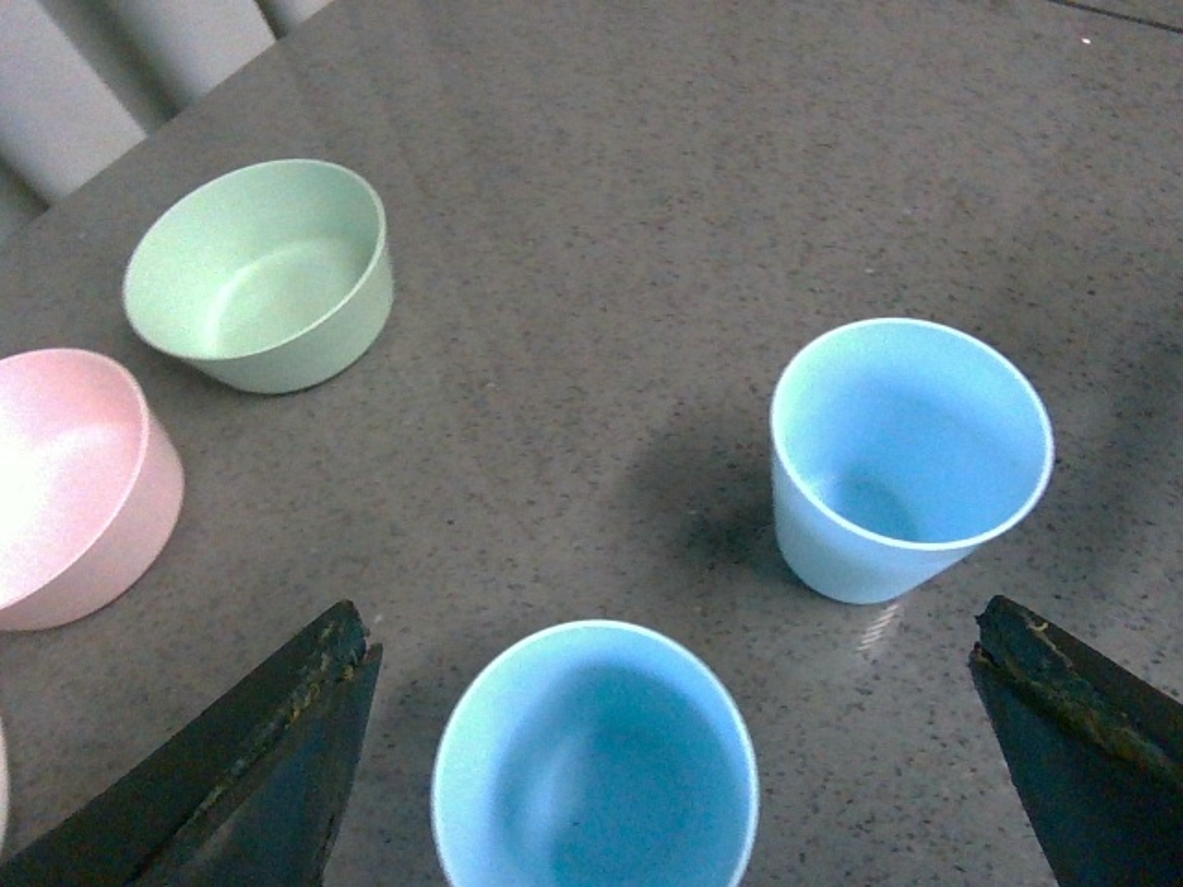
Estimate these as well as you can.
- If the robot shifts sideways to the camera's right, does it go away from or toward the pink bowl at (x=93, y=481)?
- away from
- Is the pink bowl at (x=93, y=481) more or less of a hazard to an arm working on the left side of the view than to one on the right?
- more
